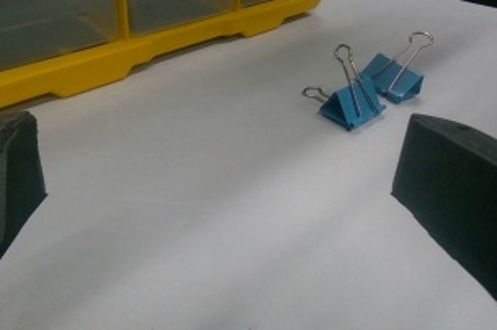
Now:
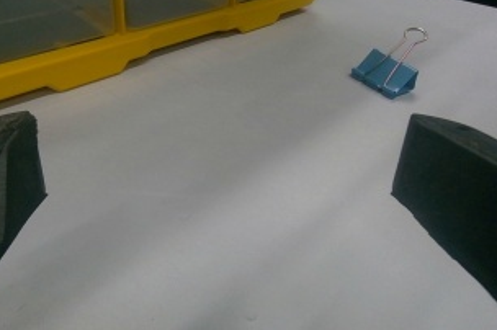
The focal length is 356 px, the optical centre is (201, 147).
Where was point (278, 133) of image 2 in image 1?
[281, 138]
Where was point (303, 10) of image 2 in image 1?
[307, 14]
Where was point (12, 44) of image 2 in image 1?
[16, 51]
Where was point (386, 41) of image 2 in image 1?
[391, 45]
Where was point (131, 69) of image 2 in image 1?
[135, 74]
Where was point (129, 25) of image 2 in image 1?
[133, 30]
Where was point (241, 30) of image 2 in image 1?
[244, 34]
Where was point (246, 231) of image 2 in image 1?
[247, 238]
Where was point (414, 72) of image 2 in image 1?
[419, 77]
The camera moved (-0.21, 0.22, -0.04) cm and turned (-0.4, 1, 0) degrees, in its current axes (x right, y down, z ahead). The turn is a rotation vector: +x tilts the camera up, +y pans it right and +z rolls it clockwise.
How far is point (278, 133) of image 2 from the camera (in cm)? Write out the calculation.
Same point in image 1: (281, 138)
Lens distortion: small
Corrected for the turn = (281, 138) rotated by (0.4, -1, 0) degrees = (275, 136)
Shift in x = 275 − 278 = -3 px, too small to triangulate
Depth ≈ 23.1 cm
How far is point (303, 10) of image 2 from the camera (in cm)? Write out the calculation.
Same point in image 1: (307, 14)
Lens distortion: small
Corrected for the turn = (307, 14) rotated by (0.4, -1, 0) degrees = (301, 12)
Shift in x = 301 − 303 = -2 px, too small to triangulate
Depth ≈ 42.7 cm
